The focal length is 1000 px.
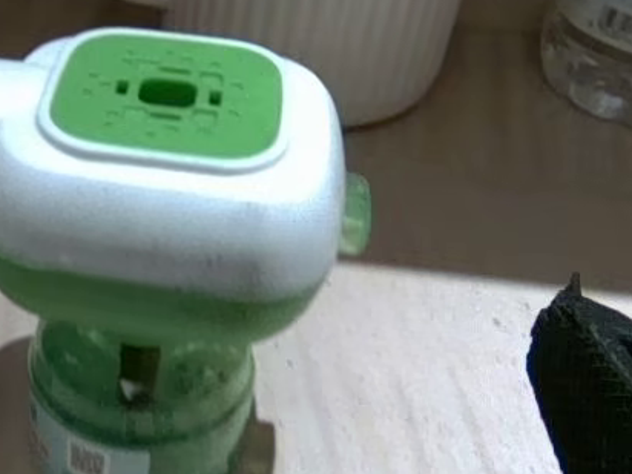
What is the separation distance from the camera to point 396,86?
0.321m

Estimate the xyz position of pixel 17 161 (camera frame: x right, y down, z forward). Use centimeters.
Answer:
(-4.5, -1.2, 14.6)

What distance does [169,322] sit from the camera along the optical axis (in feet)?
0.513

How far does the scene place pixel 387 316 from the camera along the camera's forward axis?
0.259 m

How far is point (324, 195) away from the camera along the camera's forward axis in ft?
0.505

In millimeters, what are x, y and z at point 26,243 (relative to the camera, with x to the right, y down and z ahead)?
(-44, 1, 147)

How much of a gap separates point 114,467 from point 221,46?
0.259ft

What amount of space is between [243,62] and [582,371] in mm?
84

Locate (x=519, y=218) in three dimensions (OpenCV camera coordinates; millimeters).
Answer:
(55, -4, 303)

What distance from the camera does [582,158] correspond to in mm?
334

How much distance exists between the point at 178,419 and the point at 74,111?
0.199ft

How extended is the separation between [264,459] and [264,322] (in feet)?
0.217

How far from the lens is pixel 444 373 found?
0.246 m

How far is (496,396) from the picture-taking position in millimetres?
242

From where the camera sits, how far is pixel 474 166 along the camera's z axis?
1.054ft

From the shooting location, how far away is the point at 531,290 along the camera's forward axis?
0.912ft

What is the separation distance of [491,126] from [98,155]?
0.212 meters
